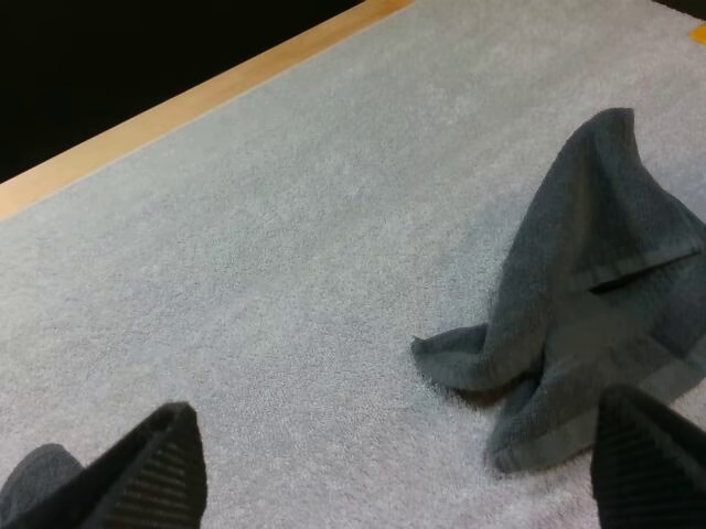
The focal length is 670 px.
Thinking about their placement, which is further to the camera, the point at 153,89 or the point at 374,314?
the point at 153,89

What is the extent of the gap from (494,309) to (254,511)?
0.666 feet

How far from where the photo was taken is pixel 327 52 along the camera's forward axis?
2.398 feet

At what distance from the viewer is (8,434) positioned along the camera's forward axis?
0.464 meters

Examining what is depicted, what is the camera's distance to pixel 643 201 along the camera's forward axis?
0.445 m

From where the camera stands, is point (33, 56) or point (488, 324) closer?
point (488, 324)

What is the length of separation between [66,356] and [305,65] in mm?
391

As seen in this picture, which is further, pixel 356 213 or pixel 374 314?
pixel 356 213

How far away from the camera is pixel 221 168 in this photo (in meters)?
0.623

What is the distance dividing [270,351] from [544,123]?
1.052ft

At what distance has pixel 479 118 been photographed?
62.1 centimetres

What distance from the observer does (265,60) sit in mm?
739

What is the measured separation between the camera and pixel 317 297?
0.509m

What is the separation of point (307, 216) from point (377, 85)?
19.1 centimetres

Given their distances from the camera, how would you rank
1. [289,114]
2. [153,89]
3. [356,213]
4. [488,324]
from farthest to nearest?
1. [153,89]
2. [289,114]
3. [356,213]
4. [488,324]

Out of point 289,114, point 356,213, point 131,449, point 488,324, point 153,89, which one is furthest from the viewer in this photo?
point 153,89

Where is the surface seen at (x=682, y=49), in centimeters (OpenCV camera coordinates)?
(30.2, -21.9, 64.9)

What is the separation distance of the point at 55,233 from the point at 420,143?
0.332 meters

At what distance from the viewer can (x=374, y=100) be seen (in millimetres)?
661

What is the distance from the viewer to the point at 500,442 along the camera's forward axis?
41.2 centimetres

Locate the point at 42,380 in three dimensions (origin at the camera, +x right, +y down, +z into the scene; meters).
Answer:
(-0.235, 0.076, 0.491)

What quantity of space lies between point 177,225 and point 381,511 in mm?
310

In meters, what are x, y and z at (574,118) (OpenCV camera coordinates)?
(0.185, -0.141, 0.603)
